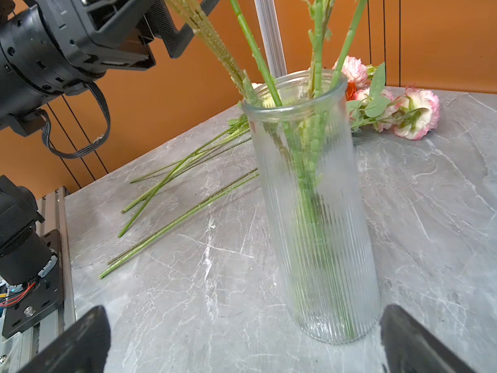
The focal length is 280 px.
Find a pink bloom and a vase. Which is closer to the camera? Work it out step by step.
Pink bloom: pixel (418, 99), depth ≈ 42.6 cm
Vase: pixel (301, 136), depth ≈ 16.1 cm
Compare the depths: 16.1 < 42.6
Closer to the camera: vase
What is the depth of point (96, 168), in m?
0.73
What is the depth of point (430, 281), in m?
0.25
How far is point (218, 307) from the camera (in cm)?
29.4
